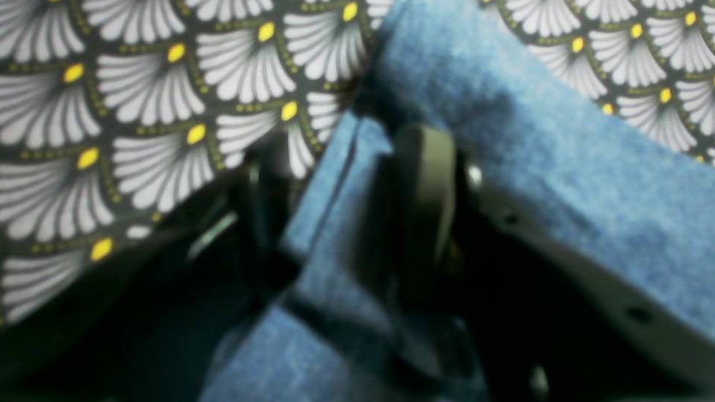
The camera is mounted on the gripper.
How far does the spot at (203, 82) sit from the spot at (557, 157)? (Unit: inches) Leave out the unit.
4.4
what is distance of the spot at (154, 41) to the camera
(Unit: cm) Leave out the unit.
12.0
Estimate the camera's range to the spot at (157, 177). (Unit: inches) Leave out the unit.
4.5
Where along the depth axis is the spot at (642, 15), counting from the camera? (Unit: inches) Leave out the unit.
6.5
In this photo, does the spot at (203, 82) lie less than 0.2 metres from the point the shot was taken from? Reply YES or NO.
YES.
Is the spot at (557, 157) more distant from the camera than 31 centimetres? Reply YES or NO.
NO.
